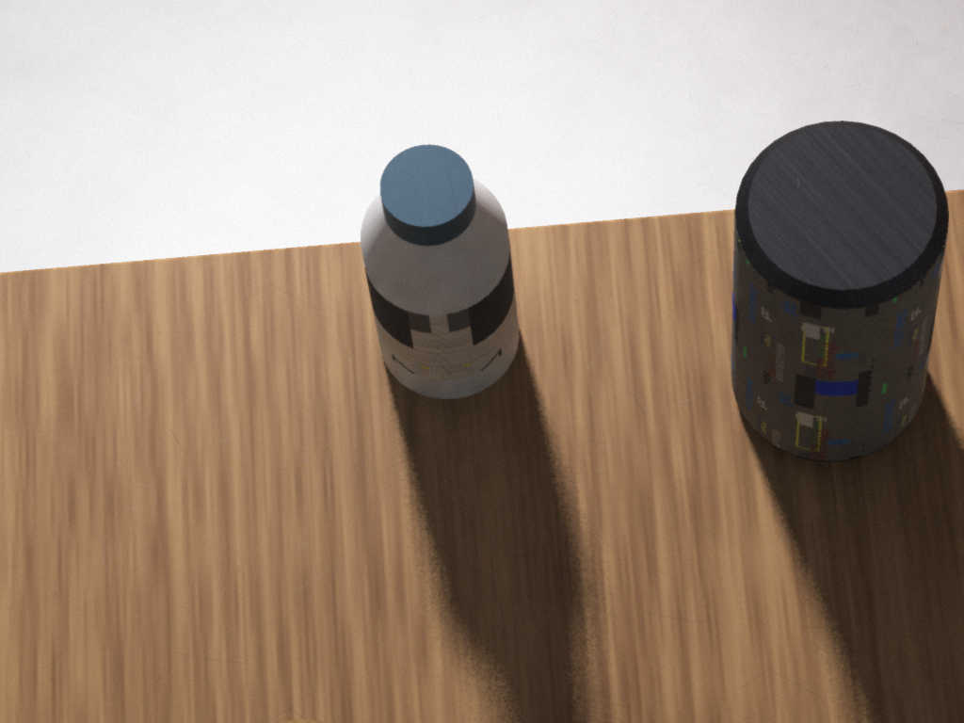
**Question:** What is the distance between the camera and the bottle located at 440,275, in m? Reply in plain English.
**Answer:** Around 1.044 metres.

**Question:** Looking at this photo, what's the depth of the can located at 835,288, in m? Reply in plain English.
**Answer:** Looks like 0.989 metres.

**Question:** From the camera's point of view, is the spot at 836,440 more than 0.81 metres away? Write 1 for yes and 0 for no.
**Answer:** 1

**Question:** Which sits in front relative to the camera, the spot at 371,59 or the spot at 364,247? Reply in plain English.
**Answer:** The spot at 364,247 is nearer the lens.

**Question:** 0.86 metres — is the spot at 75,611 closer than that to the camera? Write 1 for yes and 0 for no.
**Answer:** 0

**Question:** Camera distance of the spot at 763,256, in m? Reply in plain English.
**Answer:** 0.996 metres, roughly.

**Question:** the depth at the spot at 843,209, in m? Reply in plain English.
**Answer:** I'd say 1.001 metres.

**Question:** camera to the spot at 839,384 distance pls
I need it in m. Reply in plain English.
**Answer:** About 1.039 metres.

